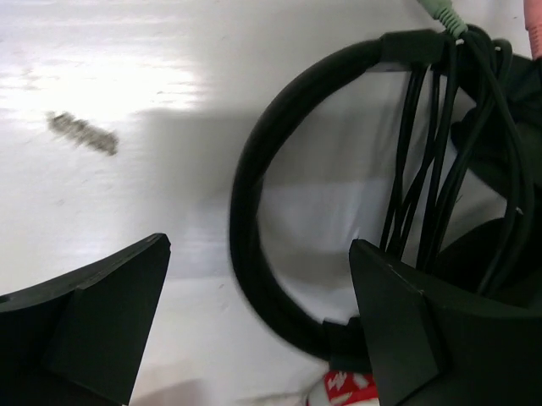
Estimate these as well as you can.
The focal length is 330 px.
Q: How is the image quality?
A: Slightly blurry, with bright glare on the surface.
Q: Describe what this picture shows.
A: A curved black padded band, which looks like part of a headset, lies on a shiny pale surface with a bundle of thin black cables, a green plug and a pinkish-red plug, and part of a red and white object is visible near two dark gripper fingers.
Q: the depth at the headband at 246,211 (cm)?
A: 14.3 cm.
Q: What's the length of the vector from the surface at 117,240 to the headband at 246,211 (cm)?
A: 8.1 cm.
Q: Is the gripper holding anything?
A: No, the gripper's fingers are open with nothing held between them.
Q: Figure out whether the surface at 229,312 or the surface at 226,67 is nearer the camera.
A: The surface at 226,67.
